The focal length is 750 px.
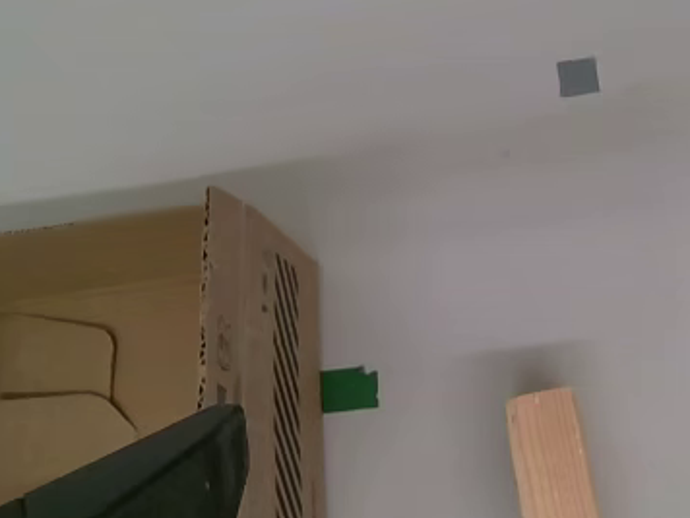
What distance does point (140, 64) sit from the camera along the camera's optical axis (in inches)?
22.78

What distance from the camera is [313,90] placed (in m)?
0.53

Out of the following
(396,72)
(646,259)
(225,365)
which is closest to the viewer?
(225,365)

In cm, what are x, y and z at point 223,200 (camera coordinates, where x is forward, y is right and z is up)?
(34.8, -5.2, 2.5)

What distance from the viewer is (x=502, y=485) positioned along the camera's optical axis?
0.41 meters

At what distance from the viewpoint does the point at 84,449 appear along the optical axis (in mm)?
493

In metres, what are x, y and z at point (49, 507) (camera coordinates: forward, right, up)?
(0.076, -0.028, -0.024)

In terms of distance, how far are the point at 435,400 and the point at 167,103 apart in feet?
0.94

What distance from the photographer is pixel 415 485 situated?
42.9 centimetres

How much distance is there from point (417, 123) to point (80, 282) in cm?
24.0

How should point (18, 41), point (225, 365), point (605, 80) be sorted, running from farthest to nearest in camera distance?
point (18, 41) → point (605, 80) → point (225, 365)

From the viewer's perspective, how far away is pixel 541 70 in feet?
1.57

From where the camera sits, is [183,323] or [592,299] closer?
[592,299]

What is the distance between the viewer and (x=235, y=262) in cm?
35.8

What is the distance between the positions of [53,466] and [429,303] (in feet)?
0.84

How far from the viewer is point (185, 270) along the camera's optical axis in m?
0.50

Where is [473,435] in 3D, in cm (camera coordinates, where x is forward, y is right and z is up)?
(42.7, 7.5, -10.2)

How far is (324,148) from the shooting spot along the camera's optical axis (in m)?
0.51

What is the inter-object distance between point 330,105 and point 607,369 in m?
0.25

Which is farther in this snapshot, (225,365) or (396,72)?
(396,72)

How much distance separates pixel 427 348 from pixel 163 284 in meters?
0.18

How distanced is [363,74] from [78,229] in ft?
0.68

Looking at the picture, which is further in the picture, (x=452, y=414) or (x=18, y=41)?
(x=18, y=41)
